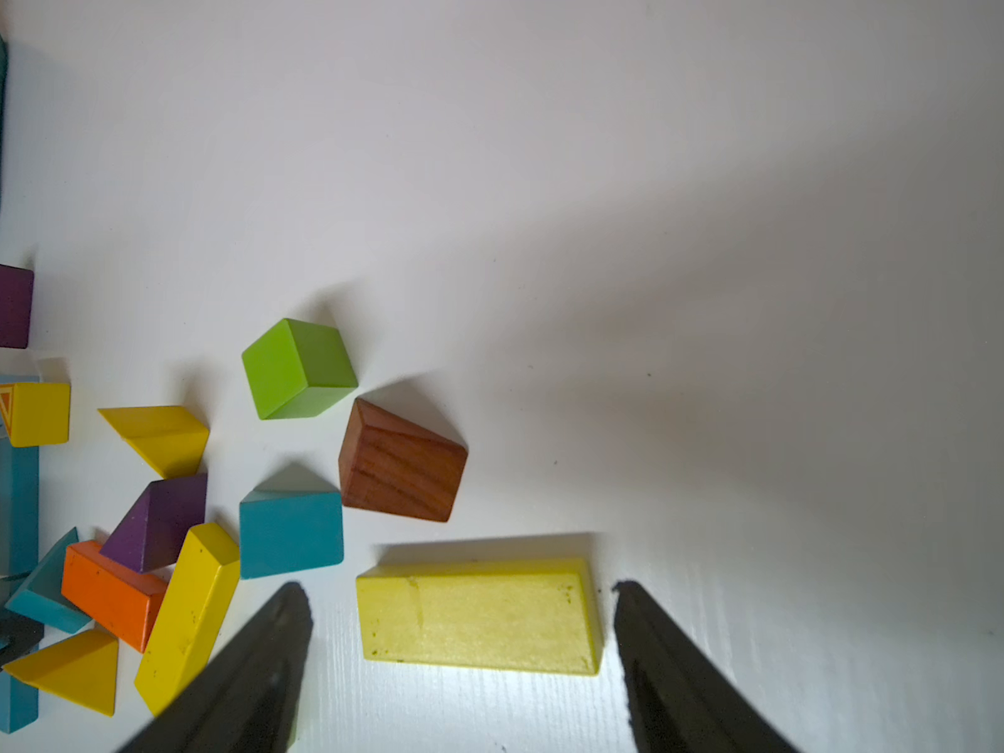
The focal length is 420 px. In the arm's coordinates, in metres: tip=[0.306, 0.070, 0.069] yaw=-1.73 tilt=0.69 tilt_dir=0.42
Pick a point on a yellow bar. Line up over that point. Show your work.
Yellow bar: pixel (492, 615)
Where the gripper would land: (528, 537)
Offset right in the image ~ -0.010 m
Offset up in the image ~ -0.023 m
Image right, in the arm's axes = (cos(yaw), sin(yaw)) = (cos(-1.73), sin(-1.73)) = (-0.159, -0.987)
Image up, in the arm's axes = (-sin(yaw), cos(yaw)) = (0.987, -0.159)
Move = offset right * image right + offset up * image up = -0.010 * (-0.159, -0.987) + (-0.023) * (0.987, -0.159) = (-0.021, 0.014) m
New position = tip + move = (0.306, 0.070) + (-0.021, 0.014) = (0.285, 0.084) m
Distance to move = sqrt((-0.021)**2 + 0.014**2) = 0.025 m
Lined up before moving (within 0.02 m)? 0.025 >= 0.02, so no
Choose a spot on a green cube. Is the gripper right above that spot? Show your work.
Green cube: pixel (296, 364)
Where the gripper would land: (528, 537)
Offset right in the image ~ -0.083 m
Offset up in the image ~ 0.059 m
Image right, in the arm's axes = (cos(yaw), sin(yaw)) = (cos(-1.73), sin(-1.73)) = (-0.159, -0.987)
Image up, in the arm's axes = (-sin(yaw), cos(yaw)) = (0.987, -0.159)
Move = offset right * image right + offset up * image up = -0.083 * (-0.159, -0.987) + 0.059 * (0.987, -0.159) = (0.071, 0.073) m
New position = tip + move = (0.306, 0.070) + (0.071, 0.073) = (0.377, 0.143) m
Distance to move = sqrt(0.071**2 + 0.073**2) = 0.102 m
Lined up (within 0.02 m)? 0.102 >= 0.02, so no
